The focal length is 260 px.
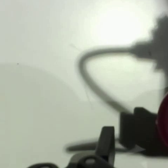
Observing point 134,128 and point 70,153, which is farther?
point 70,153

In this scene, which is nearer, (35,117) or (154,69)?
(154,69)

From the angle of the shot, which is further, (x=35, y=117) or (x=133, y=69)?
(x=35, y=117)

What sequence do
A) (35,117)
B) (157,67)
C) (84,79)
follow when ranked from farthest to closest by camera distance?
(35,117), (84,79), (157,67)

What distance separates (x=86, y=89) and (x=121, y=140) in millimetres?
54

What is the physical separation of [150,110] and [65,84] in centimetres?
7.6

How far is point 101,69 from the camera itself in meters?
0.219

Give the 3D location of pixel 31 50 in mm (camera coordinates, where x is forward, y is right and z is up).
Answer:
(235, -43, 28)

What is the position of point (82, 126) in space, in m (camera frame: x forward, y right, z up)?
(0.233, -0.001, -0.038)

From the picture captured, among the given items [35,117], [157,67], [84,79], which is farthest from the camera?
[35,117]

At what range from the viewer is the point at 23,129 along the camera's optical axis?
0.823 feet

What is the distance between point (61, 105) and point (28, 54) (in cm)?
5.1

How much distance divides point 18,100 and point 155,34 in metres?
0.134

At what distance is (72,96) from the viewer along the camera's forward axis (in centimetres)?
23.1

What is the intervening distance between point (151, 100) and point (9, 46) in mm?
129

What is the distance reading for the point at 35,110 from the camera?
9.59 inches

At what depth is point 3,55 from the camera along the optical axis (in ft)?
0.801

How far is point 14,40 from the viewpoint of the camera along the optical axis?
0.238 m

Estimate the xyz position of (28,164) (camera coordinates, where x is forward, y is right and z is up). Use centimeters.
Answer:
(25.6, -5.1, -7.6)

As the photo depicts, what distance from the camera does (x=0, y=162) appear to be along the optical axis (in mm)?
265

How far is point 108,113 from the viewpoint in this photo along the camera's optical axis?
0.732 ft

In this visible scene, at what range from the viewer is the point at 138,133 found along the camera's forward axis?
21.8 centimetres

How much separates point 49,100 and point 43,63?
0.032 metres
